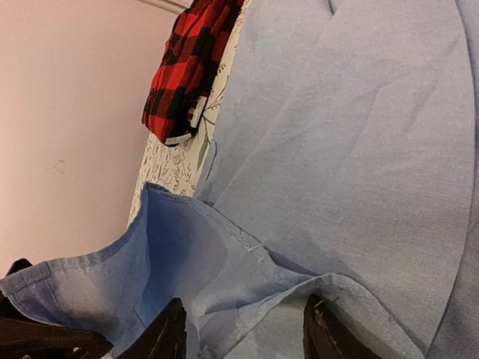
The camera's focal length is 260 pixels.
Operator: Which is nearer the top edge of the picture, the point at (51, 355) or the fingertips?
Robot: the fingertips
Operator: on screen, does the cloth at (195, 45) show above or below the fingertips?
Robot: above
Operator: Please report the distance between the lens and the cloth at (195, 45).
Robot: roughly 10.2 inches
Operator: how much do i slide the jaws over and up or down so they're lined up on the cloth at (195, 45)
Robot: left 2.0 inches and up 4.4 inches
